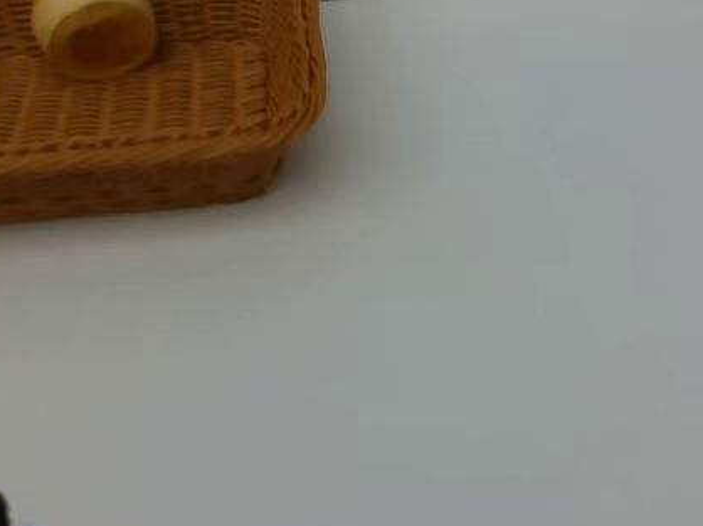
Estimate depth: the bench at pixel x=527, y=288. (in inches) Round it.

Approximately 20 inches.

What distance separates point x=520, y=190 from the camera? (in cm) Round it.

Approximately 54 centimeters.

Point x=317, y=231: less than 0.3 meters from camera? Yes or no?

No.

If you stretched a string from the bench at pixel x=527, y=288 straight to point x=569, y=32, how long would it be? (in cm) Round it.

Approximately 22 centimeters.

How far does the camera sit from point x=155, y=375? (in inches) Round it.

Approximately 19 inches.

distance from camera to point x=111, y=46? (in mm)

Approximately 601 millimeters.

